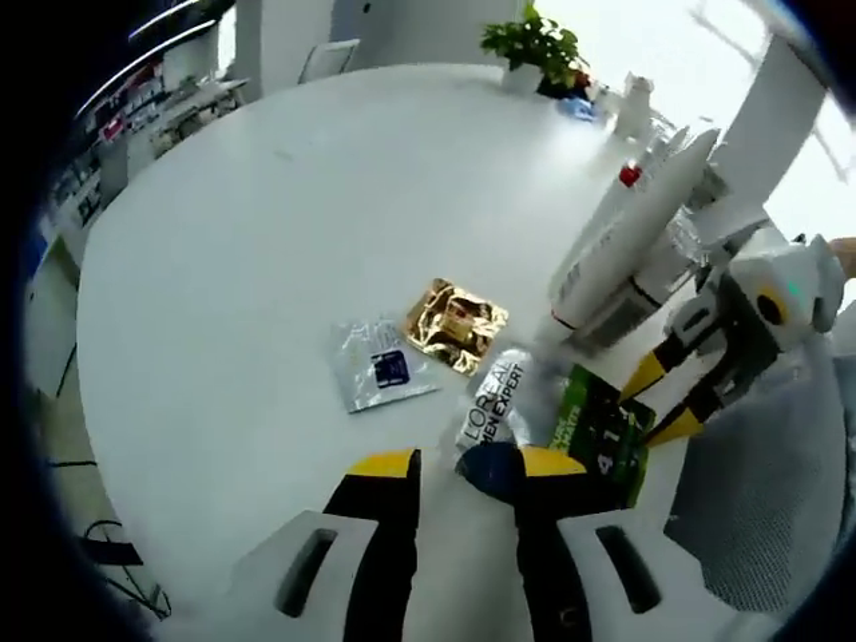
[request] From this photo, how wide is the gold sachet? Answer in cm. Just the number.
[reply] 5.9
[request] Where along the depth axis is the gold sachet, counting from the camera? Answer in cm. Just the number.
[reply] 20.0
